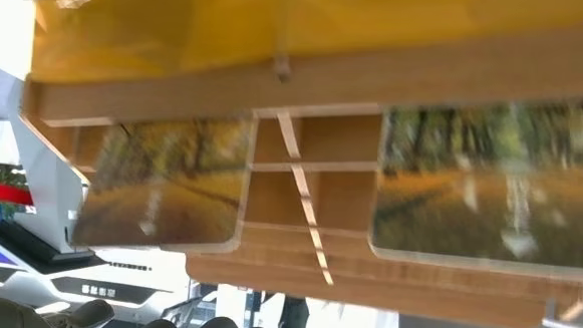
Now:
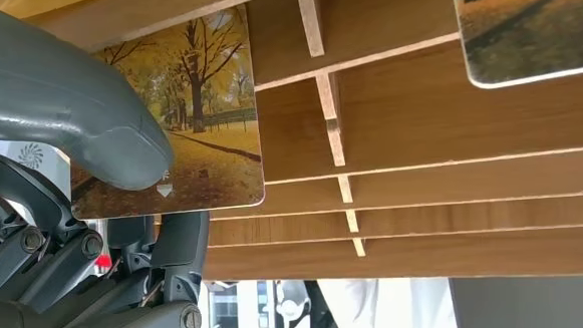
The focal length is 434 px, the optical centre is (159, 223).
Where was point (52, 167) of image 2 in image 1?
hidden
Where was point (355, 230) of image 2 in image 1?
[325, 266]
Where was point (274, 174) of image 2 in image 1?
[255, 217]
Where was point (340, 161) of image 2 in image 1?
[312, 222]
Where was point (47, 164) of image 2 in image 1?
hidden
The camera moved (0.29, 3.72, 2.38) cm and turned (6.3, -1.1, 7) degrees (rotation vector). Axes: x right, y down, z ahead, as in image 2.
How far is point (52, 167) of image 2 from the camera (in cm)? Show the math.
Match in image 1: hidden, so can't triangulate
Depth ≈ 143.4 cm
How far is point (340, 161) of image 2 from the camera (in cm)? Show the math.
Match in image 1: (312, 222)
Lens distortion: small
With the camera's turn undone = (312, 222) rotated by (-6.3, 1.1, -7) degrees = (324, 251)
Parallax in y = 251 - 161 = 90 px
Pixels from centre = 251 - 223 = 28 px
Depth = (focal length · move down - pixels from centre · move ahead) / parallax = (434 · 3.72 - 28 · 2.38) / 90 = (1614.48 - 66.64) / 90 = 1547.84 / 90 = 17.2 cm
